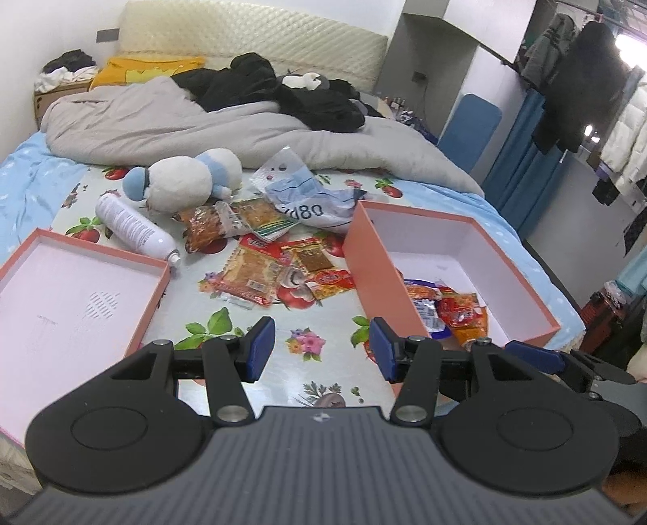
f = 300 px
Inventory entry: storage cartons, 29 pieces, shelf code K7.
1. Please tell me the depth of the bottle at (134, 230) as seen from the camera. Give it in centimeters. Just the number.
43.5
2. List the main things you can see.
There is a pink box, its lid or a shallow tray, snack packets, a white bottle, a plush toy, a grey duvet, a pillow and hanging clothes.
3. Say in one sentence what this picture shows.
A black two-armed gripper faces a bed where snack packets, a plush toy and a white bottle lie on a fruit-patterned cover beside an open pink box.
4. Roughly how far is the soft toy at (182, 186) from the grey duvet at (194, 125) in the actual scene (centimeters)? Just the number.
33.8
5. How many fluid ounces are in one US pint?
One US pint is 16 US fluid ounces.
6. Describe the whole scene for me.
This is a bedroom with a bed covered in pale blue bedding, a grey duvet and a cover printed with fruit and flowers. Packets, a bottle and a plush toy are spread out between two pink-edged boxes or trays, with some packets already inside the deeper one. Dark clothing lies on the duvet, and more clothes hang on the right.
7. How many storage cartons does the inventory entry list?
The entry lists 29 pieces.
